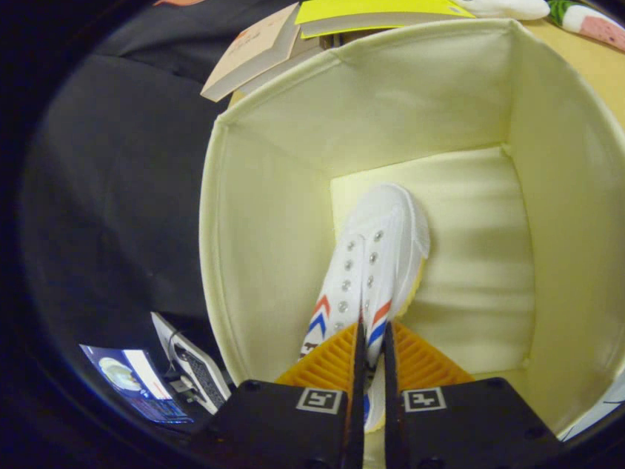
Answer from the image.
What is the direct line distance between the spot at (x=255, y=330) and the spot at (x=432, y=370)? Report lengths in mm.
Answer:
111 mm
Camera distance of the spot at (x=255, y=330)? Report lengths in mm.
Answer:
145 mm
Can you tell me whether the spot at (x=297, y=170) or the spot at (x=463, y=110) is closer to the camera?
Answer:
the spot at (x=463, y=110)
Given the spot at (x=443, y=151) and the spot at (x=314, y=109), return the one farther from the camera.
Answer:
the spot at (x=443, y=151)
